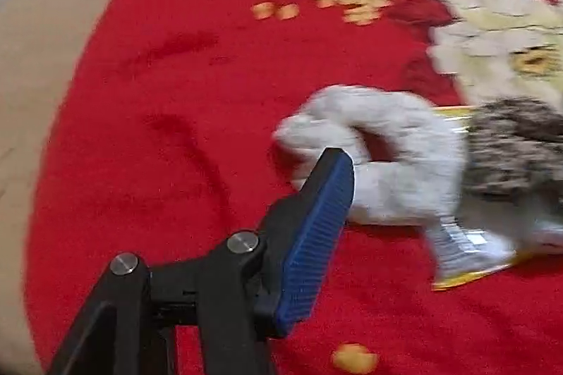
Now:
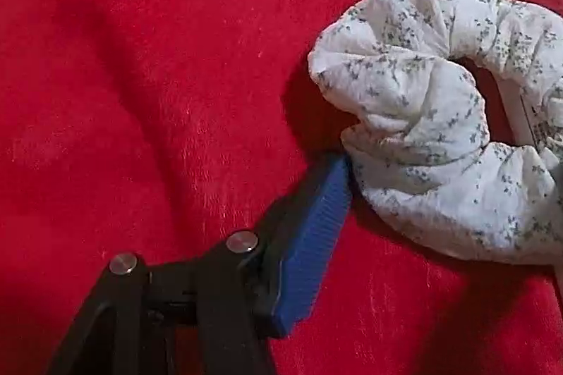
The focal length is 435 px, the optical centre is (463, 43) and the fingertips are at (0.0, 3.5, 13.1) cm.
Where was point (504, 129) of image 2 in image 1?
[383, 154]
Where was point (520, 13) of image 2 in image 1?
[381, 100]
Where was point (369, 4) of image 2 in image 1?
[305, 105]
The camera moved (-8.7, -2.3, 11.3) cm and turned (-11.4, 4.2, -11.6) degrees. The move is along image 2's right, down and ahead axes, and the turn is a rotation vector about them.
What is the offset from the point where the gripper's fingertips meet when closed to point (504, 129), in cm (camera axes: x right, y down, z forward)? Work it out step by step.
Match in image 1: (383, 154)
Lens distortion: small
Corrected for the turn = (383, 154) rotated by (11.4, -4.2, 11.6) degrees = (340, 46)
Parallax in x = 340 - 504 = -164 px
Pixels from centre = 340 - 463 = -123 px
Depth = (focal length · move right - pixels from centre · move ahead) / parallax = (435 · (-8.7) - (-123) · 11.3) / (-164) = (-3784.5 - (-1389.9)) / (-164) = -2394.6 / (-164) = 14.6 cm
Right of the camera = (x - centre x) · depth / focal length = (504 - 463) · 14.6 / 435 = 1.4 cm
Down from the camera = (y - centre y) · depth / focal length = (129 - 43) · 14.6 / 435 = 2.9 cm
Offset = (right, down, depth) - fingertips = (1.4, 2.9, 14.6) - (0.0, 3.5, 13.1) = (1.4, -0.6, 1.5) cm
Would closing now pinch that exact spot? no
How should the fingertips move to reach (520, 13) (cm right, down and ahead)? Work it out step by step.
Match in image 1: (381, 100)
Lens distortion: small
Corrected for the turn = (381, 100) rotated by (11.4, -4.2, 11.6) degrees = (347, -7)
Parallax in x = 347 - 520 = -173 px
Pixels from centre = 347 - 463 = -116 px
Depth = (focal length · move right - pixels from centre · move ahead) / parallax = (435 · (-8.7) - (-116) · 11.3) / (-173) = (-3784.5 - (-1310.8)) / (-173) = -2473.7 / (-173) = 14.3 cm
Right of the camera = (x - centre x) · depth / focal length = (520 - 463) · 14.3 / 435 = 1.9 cm
Down from the camera = (y - centre y) · depth / focal length = (13 - 43) · 14.3 / 435 = -1.0 cm
Offset = (right, down, depth) - fingertips = (1.9, -1.0, 14.3) - (0.0, 3.5, 13.1) = (1.9, -4.5, 1.2) cm
Would closing now pinch that exact spot? no
